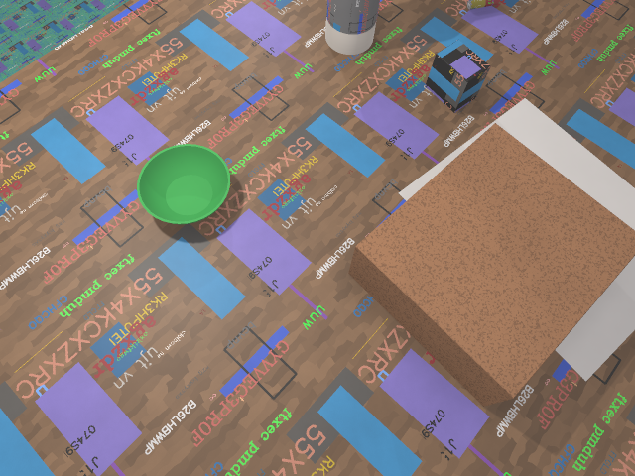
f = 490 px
depth of the bowl at pixel <184, 183> relative to pixel <484, 351>, how much more
Use inches.
6.4 inches.

Ranking pixel <479, 267> and the box at pixel <456, 75> by distance from the camera, which comes out farther?
The box at pixel <456, 75>.

Which one is closer to the lens, pixel <435, 68> or pixel <129, 424>, in this image?
Pixel <129, 424>.

Could you estimate how far pixel <614, 26> is from the camera in inches?
31.5 inches.

How much distance separates the camera from pixel <571, 341> in inches?
22.9 inches.

Depth of pixel <535, 183> from the viewer in inches?
22.4 inches.

Judging from the image, how far is the bowl at pixel <184, 183> from the box at pixel <456, 75> in inches?
15.6 inches.

